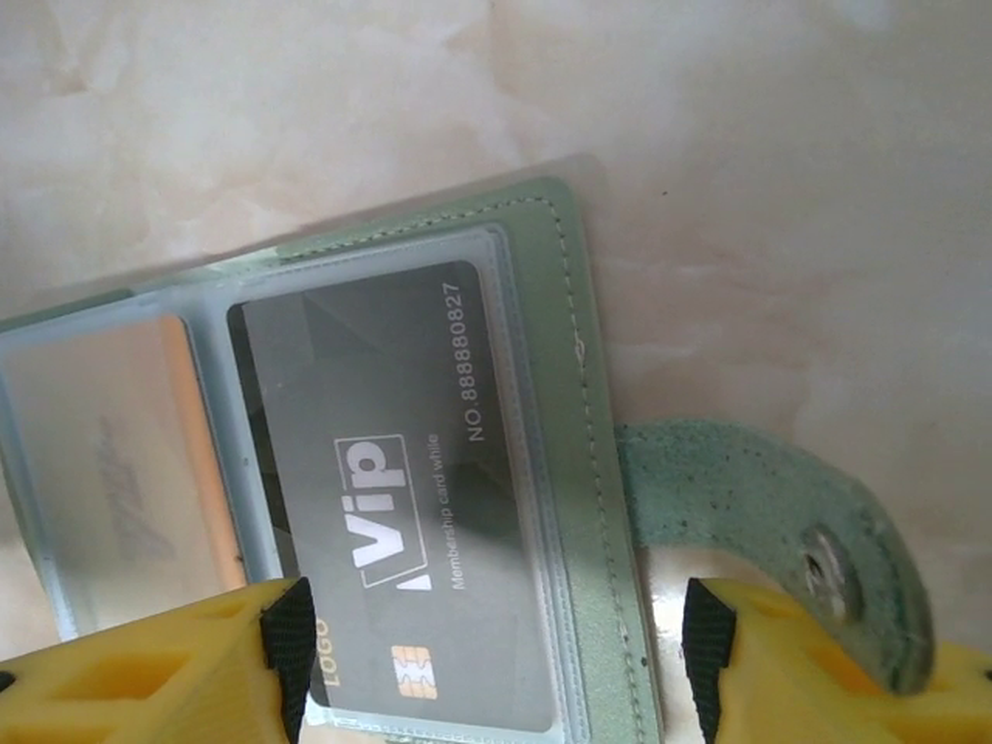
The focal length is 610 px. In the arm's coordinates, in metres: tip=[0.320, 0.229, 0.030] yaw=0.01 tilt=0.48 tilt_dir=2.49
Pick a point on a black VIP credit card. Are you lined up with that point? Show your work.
Black VIP credit card: pixel (369, 375)
Spot straight below the gripper: (533, 565)
Error right in the picture ~ -0.032 m
Error up in the picture ~ 0.032 m
Picture right, in the arm's axes = (cos(yaw), sin(yaw)) = (cos(0.01), sin(0.01)) = (1.000, 0.010)
Picture up, in the arm's axes = (-sin(yaw), cos(yaw)) = (-0.010, 1.000)
Move = error right * picture right + error up * picture up = -0.032 * (1.000, 0.010) + 0.032 * (-0.010, 1.000) = (-0.032, 0.032) m
New position = tip + move = (0.320, 0.229) + (-0.032, 0.032) = (0.288, 0.261) m
Distance to move = sqrt((-0.032)**2 + 0.032**2) = 0.045 m
Lined up (within 0.02 m)? 0.045 >= 0.02, so no
